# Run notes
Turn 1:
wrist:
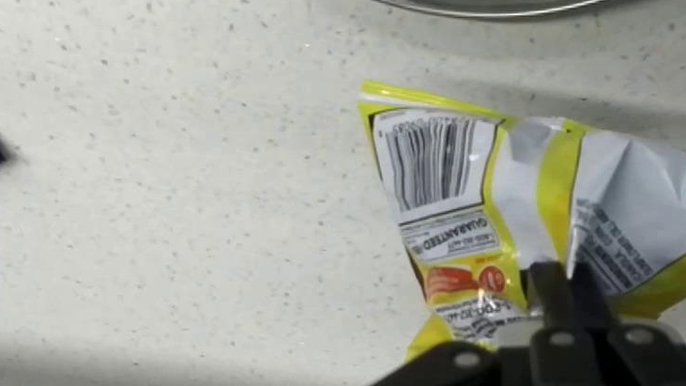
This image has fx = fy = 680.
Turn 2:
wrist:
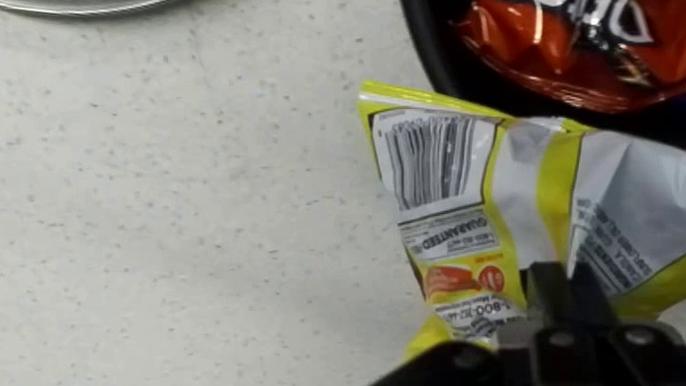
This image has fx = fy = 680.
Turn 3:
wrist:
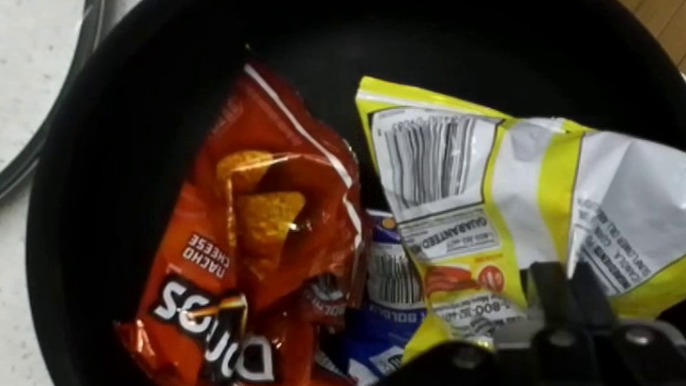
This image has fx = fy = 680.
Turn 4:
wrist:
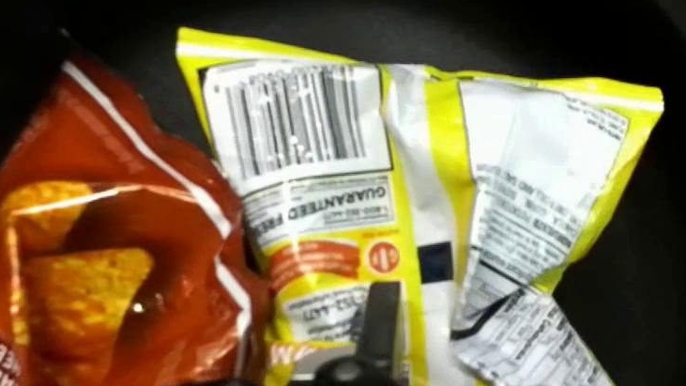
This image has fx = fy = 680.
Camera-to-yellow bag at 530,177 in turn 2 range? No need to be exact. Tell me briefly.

About 17 cm from the camera.

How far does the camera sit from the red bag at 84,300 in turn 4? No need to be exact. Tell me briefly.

Looks like 17 cm.

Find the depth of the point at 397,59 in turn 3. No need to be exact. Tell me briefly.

Around 31 cm.

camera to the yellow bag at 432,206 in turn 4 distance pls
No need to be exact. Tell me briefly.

17 cm from the camera.

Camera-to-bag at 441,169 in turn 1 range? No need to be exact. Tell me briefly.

18 cm from the camera.

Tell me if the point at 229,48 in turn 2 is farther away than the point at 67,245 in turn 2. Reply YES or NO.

NO

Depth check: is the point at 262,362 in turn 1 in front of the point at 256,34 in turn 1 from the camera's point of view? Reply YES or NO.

NO

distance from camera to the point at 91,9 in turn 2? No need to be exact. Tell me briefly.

Looks like 33 cm.

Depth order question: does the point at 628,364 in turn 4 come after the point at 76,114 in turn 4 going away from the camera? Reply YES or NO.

YES

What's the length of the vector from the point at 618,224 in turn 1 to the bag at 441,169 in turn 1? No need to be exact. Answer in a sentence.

My estimate is 5 cm.

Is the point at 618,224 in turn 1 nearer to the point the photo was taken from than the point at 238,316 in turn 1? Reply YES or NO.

YES

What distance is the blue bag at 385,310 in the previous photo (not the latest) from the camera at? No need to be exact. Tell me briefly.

Estimated at 29 cm.

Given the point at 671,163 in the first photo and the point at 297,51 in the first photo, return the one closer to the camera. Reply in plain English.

The point at 671,163 in the first photo, by the look of it.

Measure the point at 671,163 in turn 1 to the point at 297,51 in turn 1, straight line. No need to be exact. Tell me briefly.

Around 18 cm.

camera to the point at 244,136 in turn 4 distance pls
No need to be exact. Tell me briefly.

Looks like 17 cm.

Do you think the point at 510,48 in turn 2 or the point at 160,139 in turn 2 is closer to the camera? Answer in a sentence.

The closer one is the point at 510,48 in turn 2.

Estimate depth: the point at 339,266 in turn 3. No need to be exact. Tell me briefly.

27 cm.

